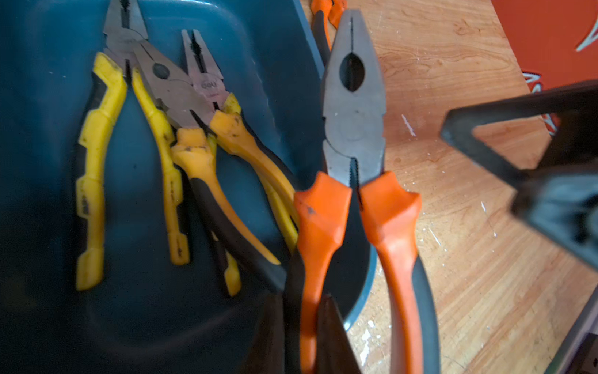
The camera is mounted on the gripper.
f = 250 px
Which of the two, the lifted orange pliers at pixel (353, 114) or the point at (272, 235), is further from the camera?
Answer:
Probably the point at (272, 235).
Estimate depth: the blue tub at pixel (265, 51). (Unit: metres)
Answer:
Its depth is about 0.185 metres.
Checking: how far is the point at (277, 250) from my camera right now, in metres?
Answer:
Its depth is about 0.179 metres.
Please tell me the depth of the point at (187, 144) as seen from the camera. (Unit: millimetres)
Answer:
133 millimetres or so.
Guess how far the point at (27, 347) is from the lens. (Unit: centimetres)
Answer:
It's roughly 10.2 centimetres from the lens.
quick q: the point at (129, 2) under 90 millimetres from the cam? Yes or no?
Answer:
no
